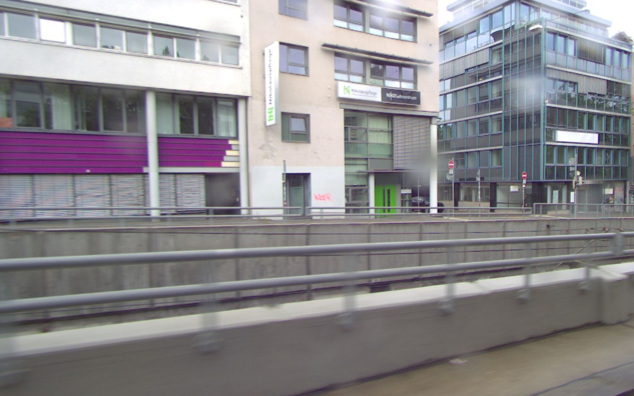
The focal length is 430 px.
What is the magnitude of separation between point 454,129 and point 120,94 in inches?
1315

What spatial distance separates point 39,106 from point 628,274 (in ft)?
72.6

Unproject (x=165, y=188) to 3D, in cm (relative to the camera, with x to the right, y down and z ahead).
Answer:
(-751, -44, 2199)

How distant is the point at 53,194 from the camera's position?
784 inches

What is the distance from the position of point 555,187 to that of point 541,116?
6562 millimetres

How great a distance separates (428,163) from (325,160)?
831 centimetres

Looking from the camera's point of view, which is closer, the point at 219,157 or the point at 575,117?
the point at 219,157

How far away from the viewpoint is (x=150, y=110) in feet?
69.2

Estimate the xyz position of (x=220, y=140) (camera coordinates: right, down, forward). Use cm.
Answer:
(-504, -289, 2311)

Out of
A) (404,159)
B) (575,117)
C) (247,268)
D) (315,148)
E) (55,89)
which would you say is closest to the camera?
(247,268)

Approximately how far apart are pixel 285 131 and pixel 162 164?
676cm

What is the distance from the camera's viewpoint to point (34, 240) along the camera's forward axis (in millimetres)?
9116

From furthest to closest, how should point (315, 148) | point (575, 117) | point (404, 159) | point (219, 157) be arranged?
point (575, 117)
point (404, 159)
point (315, 148)
point (219, 157)

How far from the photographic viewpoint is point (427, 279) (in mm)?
13916

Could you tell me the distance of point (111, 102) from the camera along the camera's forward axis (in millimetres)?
25118

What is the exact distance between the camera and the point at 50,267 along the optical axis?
9217 mm

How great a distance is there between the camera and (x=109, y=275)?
9.72 meters

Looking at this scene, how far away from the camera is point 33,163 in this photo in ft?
63.7

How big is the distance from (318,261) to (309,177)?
43.3ft

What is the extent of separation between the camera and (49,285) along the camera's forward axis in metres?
9.23

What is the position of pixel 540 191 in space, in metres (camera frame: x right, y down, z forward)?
(19.18, -0.56, 35.84)

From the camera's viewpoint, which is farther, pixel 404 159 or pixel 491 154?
pixel 491 154

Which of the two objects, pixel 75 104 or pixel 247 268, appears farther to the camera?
pixel 75 104
